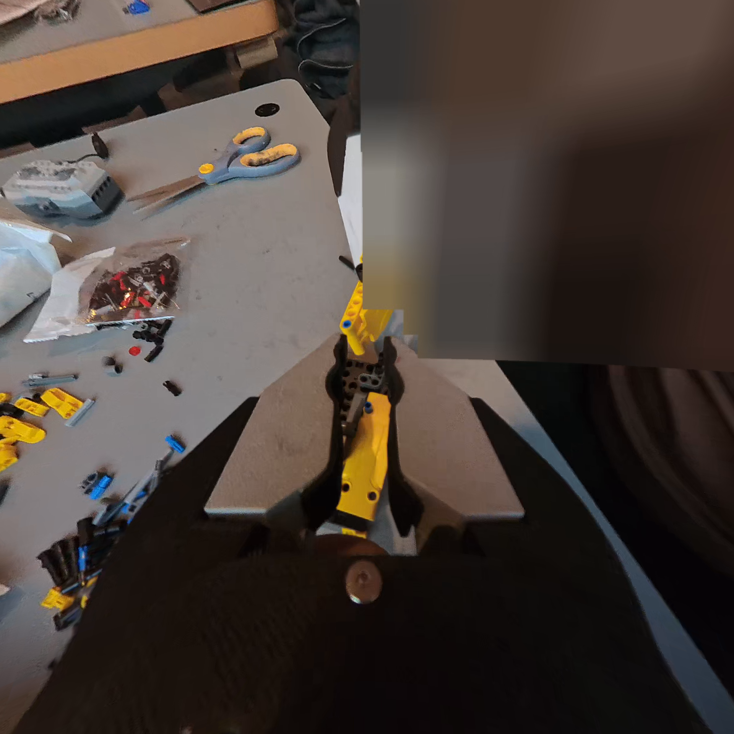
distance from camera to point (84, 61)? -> 15.1 in
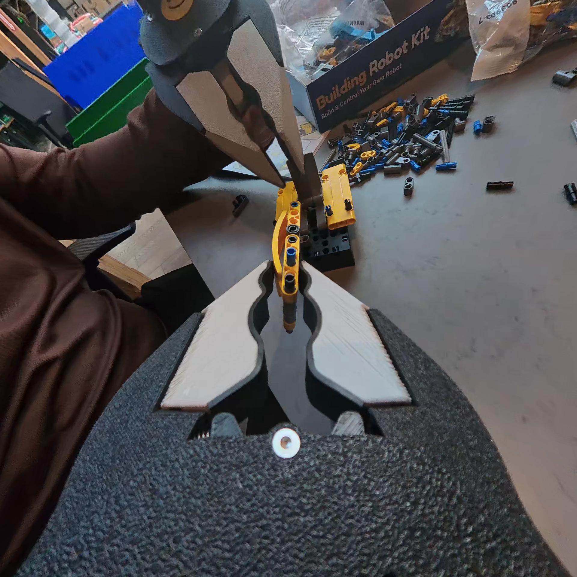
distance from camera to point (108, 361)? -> 11.0 in
